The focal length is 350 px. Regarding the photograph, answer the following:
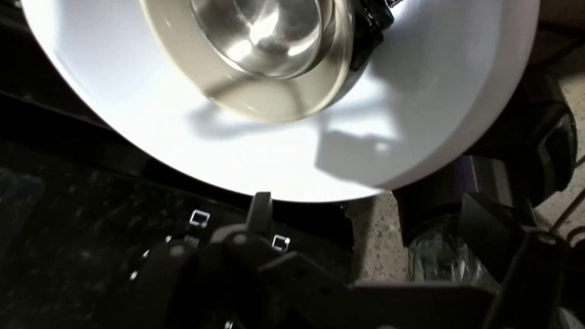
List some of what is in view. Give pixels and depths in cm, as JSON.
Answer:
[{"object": "silver bowl", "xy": [259, 35], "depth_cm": 31.6}, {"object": "white basin", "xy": [221, 160], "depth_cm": 30.0}]

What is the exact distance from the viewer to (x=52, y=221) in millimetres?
294

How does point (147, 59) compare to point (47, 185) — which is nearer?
point (147, 59)

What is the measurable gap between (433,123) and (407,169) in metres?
0.040

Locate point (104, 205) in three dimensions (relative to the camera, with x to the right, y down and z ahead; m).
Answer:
(-0.158, 0.034, 0.299)

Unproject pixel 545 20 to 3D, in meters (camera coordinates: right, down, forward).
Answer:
(0.242, -0.138, 0.331)

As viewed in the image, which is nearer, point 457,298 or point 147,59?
point 457,298

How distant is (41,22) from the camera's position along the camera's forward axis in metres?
0.216

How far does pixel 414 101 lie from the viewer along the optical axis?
0.877ft

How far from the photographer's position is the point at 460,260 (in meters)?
0.310

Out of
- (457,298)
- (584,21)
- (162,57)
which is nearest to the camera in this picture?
(457,298)

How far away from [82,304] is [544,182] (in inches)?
17.64

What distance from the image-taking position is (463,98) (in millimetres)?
219

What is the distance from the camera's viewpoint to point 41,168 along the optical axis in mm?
308

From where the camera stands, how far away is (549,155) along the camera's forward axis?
1.166 feet

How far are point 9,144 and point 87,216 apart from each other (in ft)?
0.330

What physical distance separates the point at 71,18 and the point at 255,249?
20.6 cm

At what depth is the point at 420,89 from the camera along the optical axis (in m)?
0.262
